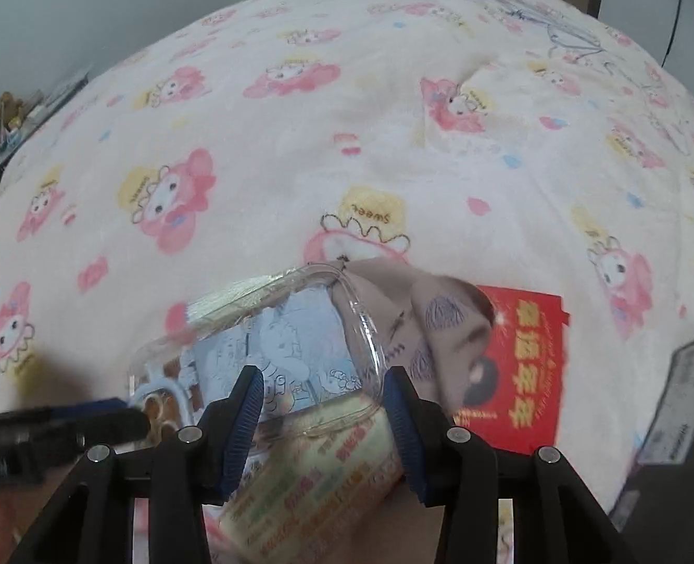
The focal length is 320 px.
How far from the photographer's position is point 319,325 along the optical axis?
0.138 metres

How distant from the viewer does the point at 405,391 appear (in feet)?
0.321

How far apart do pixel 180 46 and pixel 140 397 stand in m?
0.551

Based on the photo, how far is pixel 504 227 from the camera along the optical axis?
189 millimetres

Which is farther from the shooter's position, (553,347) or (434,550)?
(553,347)

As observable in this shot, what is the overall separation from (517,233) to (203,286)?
0.201m

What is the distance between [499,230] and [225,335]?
0.564 feet

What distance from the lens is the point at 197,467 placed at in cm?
6.2

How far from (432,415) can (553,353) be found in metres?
0.113

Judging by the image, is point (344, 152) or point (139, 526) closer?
point (139, 526)

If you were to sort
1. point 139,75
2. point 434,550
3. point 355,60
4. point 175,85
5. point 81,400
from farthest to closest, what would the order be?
1. point 139,75
2. point 175,85
3. point 355,60
4. point 81,400
5. point 434,550

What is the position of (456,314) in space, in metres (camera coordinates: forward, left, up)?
(0.134, -0.048, -0.014)

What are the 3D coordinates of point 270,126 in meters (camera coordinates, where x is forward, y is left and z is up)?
(0.229, 0.058, 0.123)

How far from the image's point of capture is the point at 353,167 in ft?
0.706

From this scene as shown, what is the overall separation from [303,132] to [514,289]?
0.183 m

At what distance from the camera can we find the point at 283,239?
7.56 inches

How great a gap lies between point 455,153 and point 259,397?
0.728ft

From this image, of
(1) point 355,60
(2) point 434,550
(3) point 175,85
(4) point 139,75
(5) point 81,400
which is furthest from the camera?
(4) point 139,75

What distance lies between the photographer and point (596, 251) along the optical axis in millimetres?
181

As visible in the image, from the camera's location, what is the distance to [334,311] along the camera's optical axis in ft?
0.457

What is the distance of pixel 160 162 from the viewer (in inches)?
8.97

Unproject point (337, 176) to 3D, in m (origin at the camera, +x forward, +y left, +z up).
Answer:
(0.211, 0.006, 0.072)

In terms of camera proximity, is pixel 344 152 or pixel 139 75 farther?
pixel 139 75
